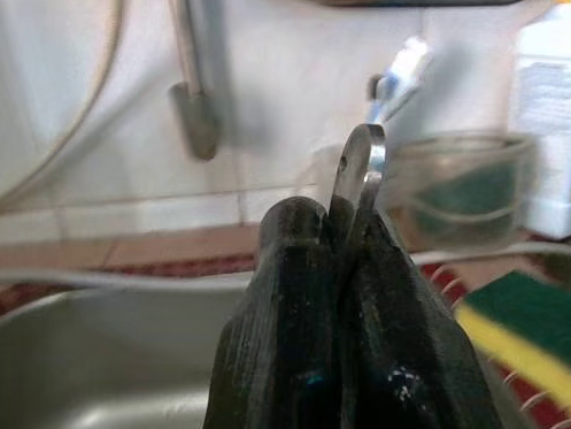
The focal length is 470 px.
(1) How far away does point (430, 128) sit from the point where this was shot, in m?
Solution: Around 0.468 m.
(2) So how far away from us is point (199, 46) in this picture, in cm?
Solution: 40.3 cm from the camera.
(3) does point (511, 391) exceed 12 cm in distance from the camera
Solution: Yep.
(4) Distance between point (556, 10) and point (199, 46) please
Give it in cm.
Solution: Just about 30.5 cm.
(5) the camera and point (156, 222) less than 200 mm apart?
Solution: Nope.
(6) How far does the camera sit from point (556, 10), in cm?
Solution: Its depth is about 37.1 cm.
